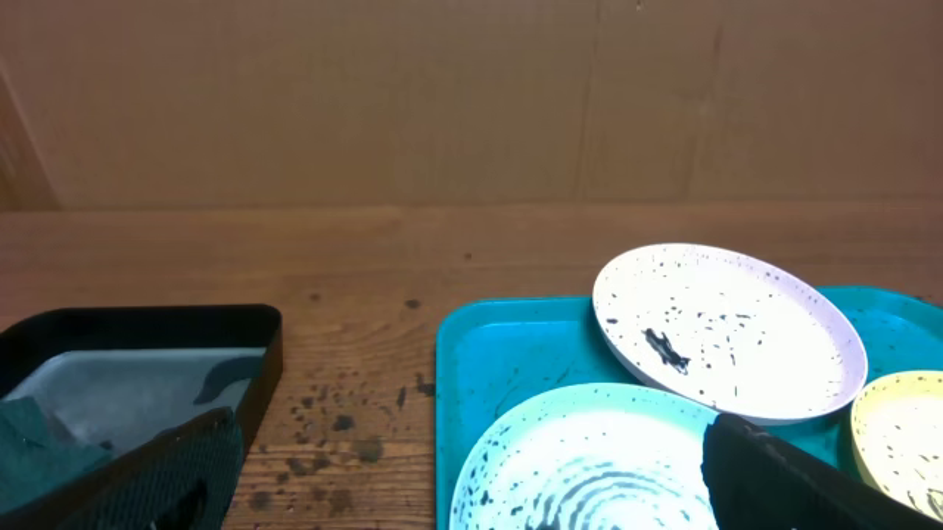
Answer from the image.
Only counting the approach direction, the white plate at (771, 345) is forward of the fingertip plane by 22.1 centimeters.
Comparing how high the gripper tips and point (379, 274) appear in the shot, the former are lower.
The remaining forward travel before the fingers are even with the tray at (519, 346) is 23.2 centimeters.
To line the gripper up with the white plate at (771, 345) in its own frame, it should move 22.2 centimeters to the right and 13.6 centimeters down.
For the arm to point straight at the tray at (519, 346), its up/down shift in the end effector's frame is 14.5 centimeters down.
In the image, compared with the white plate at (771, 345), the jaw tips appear lower.
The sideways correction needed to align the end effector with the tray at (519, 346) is 3.6 centimeters to the right.
